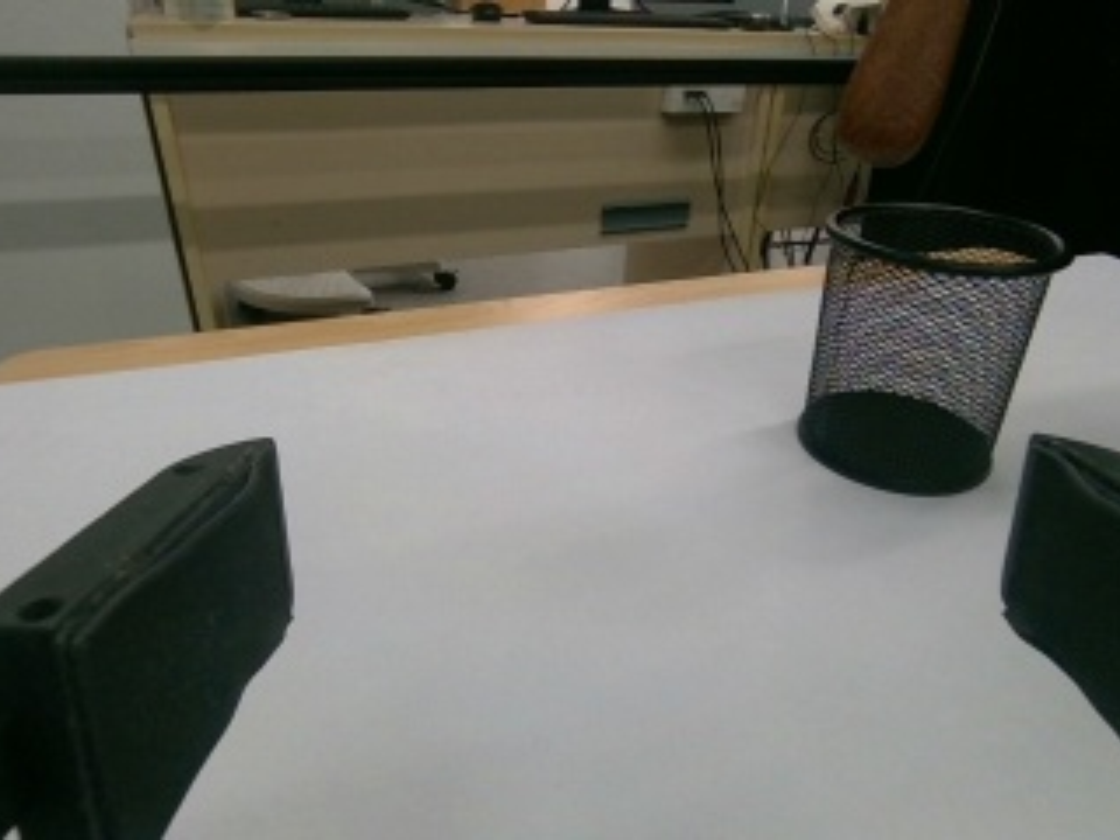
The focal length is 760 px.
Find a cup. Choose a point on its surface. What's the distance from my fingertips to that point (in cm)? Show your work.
Where the fingertips would meet: at (629, 470), depth ≈ 11.4 cm
Cup: at (943, 271), depth ≈ 26.5 cm
Forward = object depth − fingertip depth = 26.5 − 11.4 = 15.1 cm
Right of the fingertips ≈ 12.3 cm
Down from the fingertips ≈ -6.0 cm
Total distance = √(forward² + right² + down²) = √(15.1² + 12.3² + (-6.0)²) = 20.4 cm
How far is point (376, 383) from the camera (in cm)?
38.3
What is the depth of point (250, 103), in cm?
124.6
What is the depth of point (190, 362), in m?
0.397
